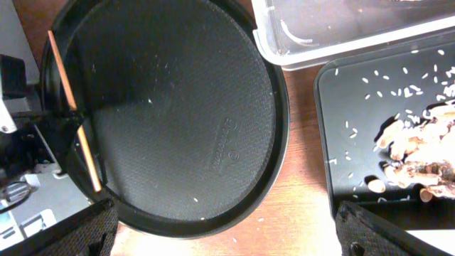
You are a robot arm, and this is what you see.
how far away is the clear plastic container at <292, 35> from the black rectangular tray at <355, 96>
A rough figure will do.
4 in
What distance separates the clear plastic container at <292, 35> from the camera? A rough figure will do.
10 in
